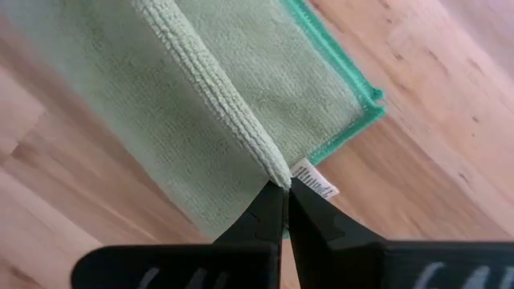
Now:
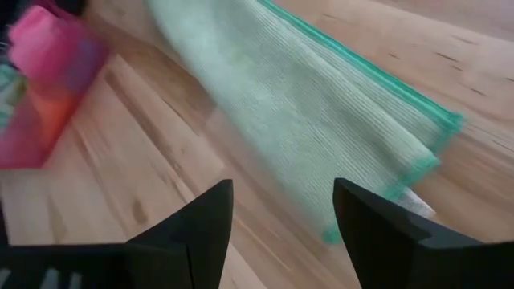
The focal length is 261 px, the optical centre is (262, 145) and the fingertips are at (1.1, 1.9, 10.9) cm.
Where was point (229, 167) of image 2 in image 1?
[55, 113]
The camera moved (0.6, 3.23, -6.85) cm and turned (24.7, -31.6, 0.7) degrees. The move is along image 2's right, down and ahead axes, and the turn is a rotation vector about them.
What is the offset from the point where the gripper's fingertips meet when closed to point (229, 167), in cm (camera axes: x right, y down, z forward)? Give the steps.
Match in image 1: (55, 113)
Lens distortion: small
Corrected for the turn = (55, 113) rotated by (-24.7, 31.6, -0.7) degrees = (229, 227)
Disparity in y = 227 − 167 = 60 px
Pixels from centre = 227 − 145 = 82 px
Depth = (focal length × move down − pixels from centre × move ahead) / disparity = (261 × 3.23 − 82 × (-6.85)) / 60 = (843.03 − (-561.7)) / 60 = 1404.73 / 60 = 23.4 cm
Right of the camera = (x − centre x) × depth / focal length = (229 − 262) × 23.4 / 261 = -3.0 cm
Down from the camera = (y − centre y) × depth / focal length = (167 − 145) × 23.4 / 261 = 2.0 cm
From the fingertips = (right, down, depth) − fingertips = (-3.0, 2.0, 23.4) − (1.1, 1.9, 10.9) = (-4.1, 0.1, 12.5) cm
Between the fingers? no
